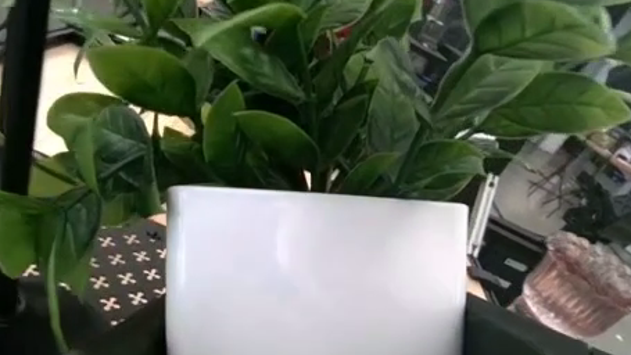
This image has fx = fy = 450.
Question: wrist camera vertical offset from the tool axis to the white pot @ [315, 278]
[cm] Use signs: + is up.
Answer: 2.3

Question: my fingertips and the green leafy plant @ [307, 108], less than 8 cm apart? Write 1 for yes and 0 for no.
Answer: 1

Question: Depth to the white pot @ [315, 278], please. [cm]
Answer: 7.7

Question: How much left-right adjustment before the fingers are lined up with the white pot @ [315, 278] in cm? Positive means left.
Answer: 0.4

